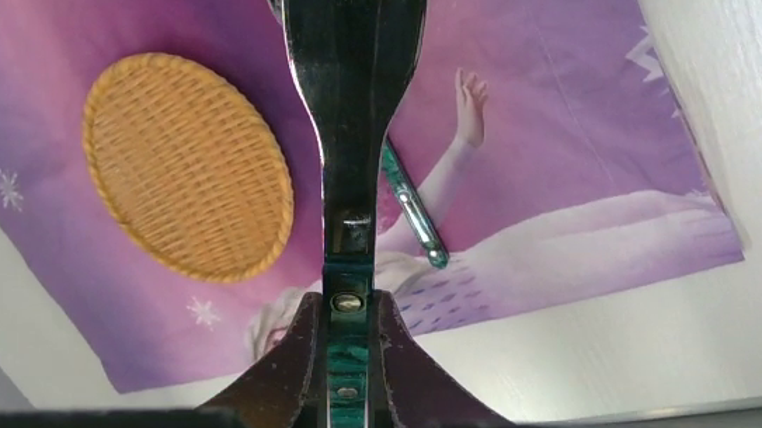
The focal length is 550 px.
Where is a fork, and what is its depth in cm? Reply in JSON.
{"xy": [352, 25], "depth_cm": 10.6}
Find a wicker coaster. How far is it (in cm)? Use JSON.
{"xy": [187, 163], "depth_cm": 40.8}
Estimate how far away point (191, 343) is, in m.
0.515
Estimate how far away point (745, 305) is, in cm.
31.5
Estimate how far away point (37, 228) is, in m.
0.516
